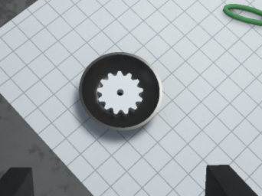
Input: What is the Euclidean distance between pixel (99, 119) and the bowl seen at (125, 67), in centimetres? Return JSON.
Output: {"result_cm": 7.1}
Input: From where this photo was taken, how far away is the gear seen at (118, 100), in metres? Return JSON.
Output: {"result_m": 0.397}
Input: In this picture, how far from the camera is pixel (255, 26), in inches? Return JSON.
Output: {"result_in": 18.3}
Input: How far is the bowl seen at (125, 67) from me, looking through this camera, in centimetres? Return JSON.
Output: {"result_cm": 41.9}
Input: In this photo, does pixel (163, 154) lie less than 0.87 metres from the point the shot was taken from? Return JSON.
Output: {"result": true}
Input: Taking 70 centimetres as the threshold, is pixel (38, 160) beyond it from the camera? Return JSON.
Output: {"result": false}
